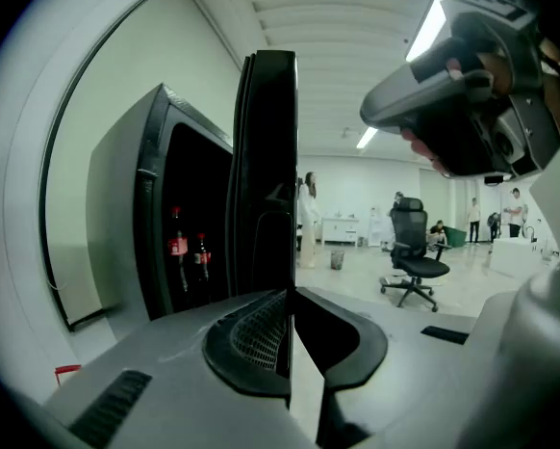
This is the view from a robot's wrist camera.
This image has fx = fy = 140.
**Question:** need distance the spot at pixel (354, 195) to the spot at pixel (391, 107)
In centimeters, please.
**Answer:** 449.1 centimeters or so.

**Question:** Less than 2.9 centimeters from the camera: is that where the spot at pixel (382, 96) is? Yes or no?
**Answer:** No

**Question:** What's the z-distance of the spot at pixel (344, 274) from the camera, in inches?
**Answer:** The camera is 82.1 inches from the spot at pixel (344, 274).

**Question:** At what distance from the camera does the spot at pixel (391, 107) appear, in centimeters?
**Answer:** Around 6.5 centimeters.

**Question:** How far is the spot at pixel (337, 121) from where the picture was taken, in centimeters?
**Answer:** 270.7 centimeters.

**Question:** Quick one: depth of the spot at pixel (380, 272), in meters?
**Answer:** I'd say 2.040 meters.

